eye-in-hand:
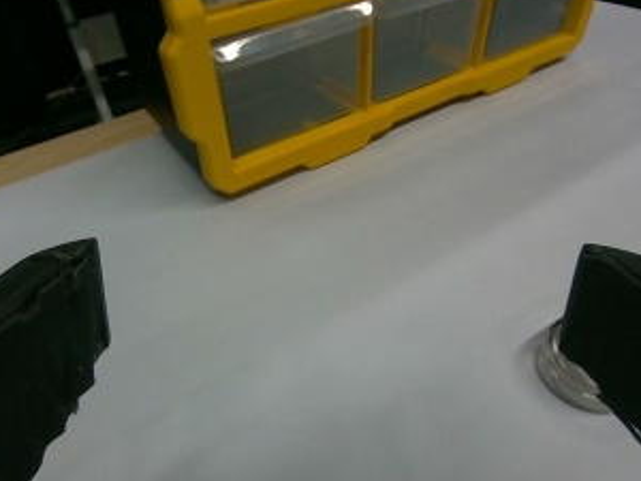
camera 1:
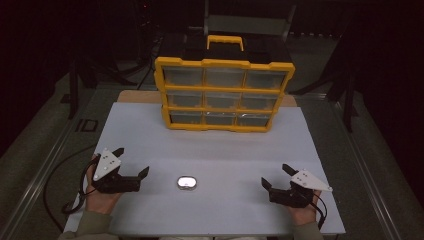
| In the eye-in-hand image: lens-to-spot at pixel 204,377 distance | 22.0 cm. |
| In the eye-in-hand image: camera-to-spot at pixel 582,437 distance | 19.8 cm. |
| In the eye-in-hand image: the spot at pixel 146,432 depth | 20.0 cm. |
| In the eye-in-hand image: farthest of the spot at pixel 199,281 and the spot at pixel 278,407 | The spot at pixel 199,281. |
